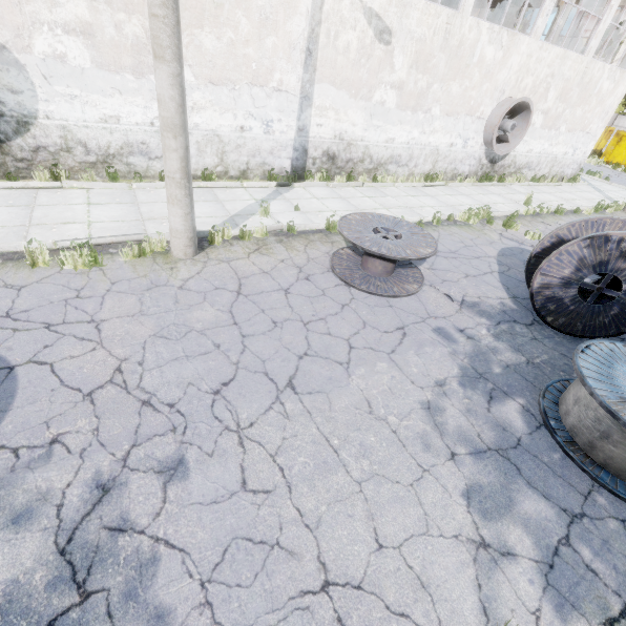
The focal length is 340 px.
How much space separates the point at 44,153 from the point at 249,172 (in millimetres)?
5171

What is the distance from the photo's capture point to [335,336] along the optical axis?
5389mm

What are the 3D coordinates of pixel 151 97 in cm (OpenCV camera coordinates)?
(-406, -545, 845)

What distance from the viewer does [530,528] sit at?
3462 mm

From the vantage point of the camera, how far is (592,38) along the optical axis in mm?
14050

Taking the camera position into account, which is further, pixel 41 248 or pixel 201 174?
pixel 201 174

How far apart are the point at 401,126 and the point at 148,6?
9.97 metres

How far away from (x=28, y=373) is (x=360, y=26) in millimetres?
11641

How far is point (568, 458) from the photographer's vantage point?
4205mm

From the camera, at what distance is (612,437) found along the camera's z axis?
3935mm

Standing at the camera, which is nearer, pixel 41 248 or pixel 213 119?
pixel 41 248

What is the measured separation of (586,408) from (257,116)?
10316 mm

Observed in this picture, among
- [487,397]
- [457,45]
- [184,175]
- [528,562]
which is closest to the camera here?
[528,562]

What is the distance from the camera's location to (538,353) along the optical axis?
5824 mm

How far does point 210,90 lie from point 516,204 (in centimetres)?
1211

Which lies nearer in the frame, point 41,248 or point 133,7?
point 41,248

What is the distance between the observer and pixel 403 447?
157 inches

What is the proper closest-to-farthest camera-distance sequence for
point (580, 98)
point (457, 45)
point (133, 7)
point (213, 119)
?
1. point (133, 7)
2. point (213, 119)
3. point (457, 45)
4. point (580, 98)

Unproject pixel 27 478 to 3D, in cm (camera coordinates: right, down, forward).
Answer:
(-263, 152, 319)

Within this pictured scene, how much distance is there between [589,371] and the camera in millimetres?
4235

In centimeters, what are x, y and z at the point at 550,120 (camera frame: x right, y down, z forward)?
(1142, -925, 1570)

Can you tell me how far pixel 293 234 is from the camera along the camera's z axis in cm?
812

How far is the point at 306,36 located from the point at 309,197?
4257 mm
